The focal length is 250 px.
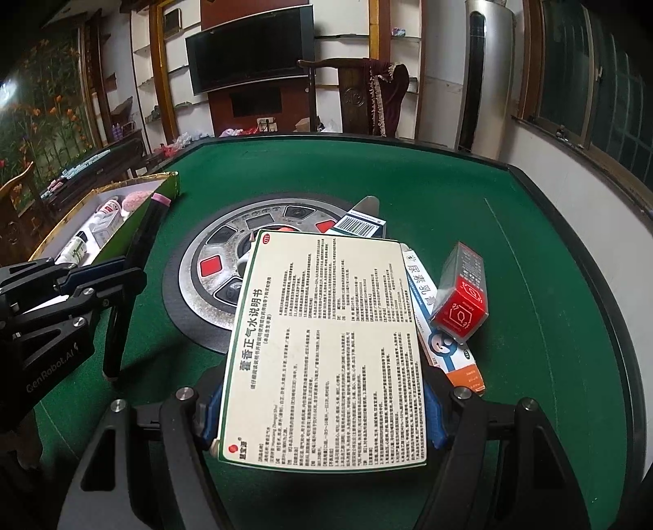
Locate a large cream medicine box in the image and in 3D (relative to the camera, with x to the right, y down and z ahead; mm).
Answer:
[326, 346], at (1, 25, 87)

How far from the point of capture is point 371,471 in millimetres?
62

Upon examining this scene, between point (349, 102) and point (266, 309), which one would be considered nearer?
point (266, 309)

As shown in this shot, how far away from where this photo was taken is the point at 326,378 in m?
0.080

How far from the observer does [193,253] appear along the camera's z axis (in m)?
0.238

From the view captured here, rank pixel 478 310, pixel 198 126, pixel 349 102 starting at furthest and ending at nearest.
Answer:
pixel 198 126, pixel 349 102, pixel 478 310

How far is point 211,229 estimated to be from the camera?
0.879ft

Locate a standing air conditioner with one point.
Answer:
[481,77]

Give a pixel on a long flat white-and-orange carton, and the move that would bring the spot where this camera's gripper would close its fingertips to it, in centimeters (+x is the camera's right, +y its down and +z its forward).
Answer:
(454, 361), offset (7.8, 1.4, 0.1)

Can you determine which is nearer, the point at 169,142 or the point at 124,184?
the point at 124,184

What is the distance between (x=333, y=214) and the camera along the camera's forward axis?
0.908 feet

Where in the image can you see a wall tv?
(249,61)

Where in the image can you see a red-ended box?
(461, 297)

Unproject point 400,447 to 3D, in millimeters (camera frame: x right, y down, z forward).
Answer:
(25, 56, 66)

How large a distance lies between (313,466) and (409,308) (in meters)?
0.070

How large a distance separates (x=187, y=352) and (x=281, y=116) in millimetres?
2350

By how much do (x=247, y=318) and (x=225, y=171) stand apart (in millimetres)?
405

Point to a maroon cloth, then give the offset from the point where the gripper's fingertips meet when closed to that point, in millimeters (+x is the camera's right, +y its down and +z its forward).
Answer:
(391,92), offset (302, -855, 738)

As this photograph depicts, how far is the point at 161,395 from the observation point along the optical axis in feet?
0.443

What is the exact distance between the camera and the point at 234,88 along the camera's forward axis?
5.749ft

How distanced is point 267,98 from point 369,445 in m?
2.475

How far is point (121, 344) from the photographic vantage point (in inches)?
5.40

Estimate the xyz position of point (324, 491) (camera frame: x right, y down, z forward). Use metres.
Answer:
(0.001, 0.115, 0.099)
